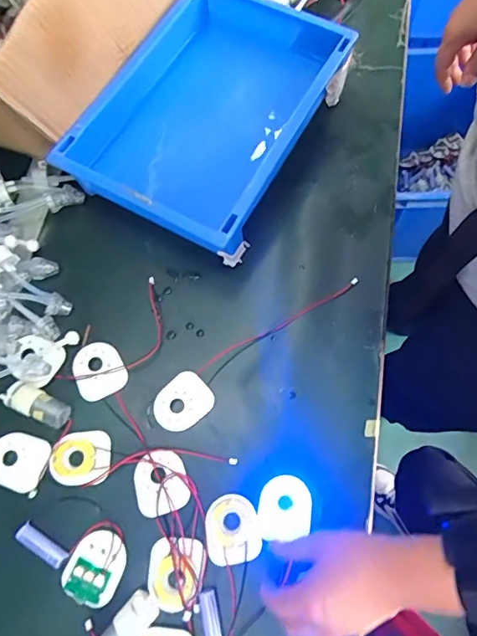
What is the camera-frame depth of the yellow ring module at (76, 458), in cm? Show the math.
Opposite edges: (49, 458), (111, 458)
Actual span across the view ~ 6.1 cm
Span in pixels = 111 - 49 = 62 px
Focal length ~ 470 px
Distance from the camera = focal length * actual span / span in pixels = 470 * 6.1 / 62 = 46.2 cm
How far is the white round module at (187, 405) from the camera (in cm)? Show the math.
Opposite edges: (159, 425), (206, 384)
Actual span across the view ~ 6.4 cm
Span in pixels = sqrt((206 - 159)**2 + (425 - 384)**2) = 62 px
Distance from the camera = focal length * actual span / span in pixels = 470 * 6.4 / 62 = 48.5 cm
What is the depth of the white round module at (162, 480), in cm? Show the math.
Opposite edges: (160, 449), (160, 517)
Actual span across the view ~ 6.5 cm
Span in pixels = 517 - 449 = 68 px
Distance from the camera = focal length * actual span / span in pixels = 470 * 6.5 / 68 = 44.9 cm
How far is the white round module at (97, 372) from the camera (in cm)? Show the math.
Opposite edges: (87, 344), (110, 395)
Actual span across the view ~ 5.9 cm
Span in pixels = sqrt((110 - 87)**2 + (395 - 344)**2) = 56 px
Distance from the camera = focal length * actual span / span in pixels = 470 * 5.9 / 56 = 49.5 cm
